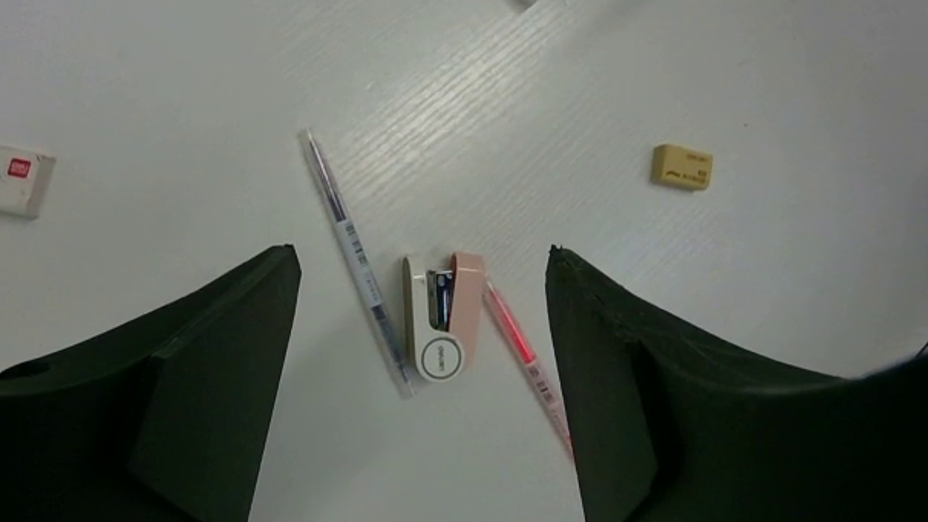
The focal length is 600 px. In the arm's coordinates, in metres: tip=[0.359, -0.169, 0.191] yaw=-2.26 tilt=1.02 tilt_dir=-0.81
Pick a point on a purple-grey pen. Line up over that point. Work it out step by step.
Purple-grey pen: pixel (351, 256)
Going straight down, the gripper lands at: (369, 267)
Offset right in the picture ≈ -0.009 m
Offset up in the picture ≈ 0.007 m
Picture right, in the arm's axes = (cos(yaw), sin(yaw)) = (cos(-2.26), sin(-2.26)) = (-0.636, -0.772)
Picture up, in the arm's axes = (-sin(yaw), cos(yaw)) = (0.772, -0.636)
Move = offset right × picture right + offset up × picture up = -0.009 × (-0.636, -0.772) + 0.007 × (0.772, -0.636) = (0.011, 0.002) m
Target = tip + move = (0.359, -0.169) + (0.011, 0.002) = (0.370, -0.167) m
Distance to move = √(0.011² + 0.002²) = 0.011 m
Lined up to begin with (within 0.02 m)? 0.011 < 0.02, so yes
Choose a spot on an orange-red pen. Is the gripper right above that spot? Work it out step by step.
Orange-red pen: pixel (526, 363)
Going straight down, the gripper lands at: (369, 267)
Offset right in the picture ≈ 0.089 m
Offset up in the picture ≈ -0.054 m
Picture right, in the arm's axes = (cos(yaw), sin(yaw)) = (cos(-2.26), sin(-2.26)) = (-0.636, -0.772)
Picture up, in the arm's axes = (-sin(yaw), cos(yaw)) = (0.772, -0.636)
Move = offset right × picture right + offset up × picture up = 0.089 × (-0.636, -0.772) + (-0.054) × (0.772, -0.636) = (-0.098, -0.034) m
Target = tip + move = (0.359, -0.169) + (-0.098, -0.034) = (0.261, -0.203) m
Distance to move = √((-0.098)² + (-0.034)²) = 0.104 m
Lined up (within 0.02 m)? 0.104 ≥ 0.02, so no
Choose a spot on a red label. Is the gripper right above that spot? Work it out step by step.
Red label: pixel (20, 169)
Going straight down, the gripper lands at: (369, 267)
Offset right in the picture ≈ -0.164 m
Offset up in the picture ≈ 0.046 m
Picture right, in the arm's axes = (cos(yaw), sin(yaw)) = (cos(-2.26), sin(-2.26)) = (-0.636, -0.772)
Picture up, in the arm's axes = (-sin(yaw), cos(yaw)) = (0.772, -0.636)
Move = offset right × picture right + offset up × picture up = -0.164 × (-0.636, -0.772) + 0.046 × (0.772, -0.636) = (0.140, 0.097) m
Target = tip + move = (0.359, -0.169) + (0.140, 0.097) = (0.499, -0.072) m
Distance to move = √(0.140² + 0.097²) = 0.170 m
Lined up (within 0.02 m)? 0.170 ≥ 0.02, so no
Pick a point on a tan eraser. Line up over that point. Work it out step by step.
Tan eraser: pixel (682, 164)
Going straight down, the gripper lands at: (369, 267)
Offset right in the picture ≈ 0.185 m
Offset up in the picture ≈ 0.060 m
Picture right, in the arm's axes = (cos(yaw), sin(yaw)) = (cos(-2.26), sin(-2.26)) = (-0.636, -0.772)
Picture up, in the arm's axes = (-sin(yaw), cos(yaw)) = (0.772, -0.636)
Move = offset right × picture right + offset up × picture up = 0.185 × (-0.636, -0.772) + 0.060 × (0.772, -0.636) = (-0.071, -0.181) m
Target = tip + move = (0.359, -0.169) + (-0.071, -0.181) = (0.288, -0.350) m
Distance to move = √((-0.071)² + (-0.181)²) = 0.194 m
Lined up to begin with (within 0.02 m)? 0.194 ≥ 0.02, so no
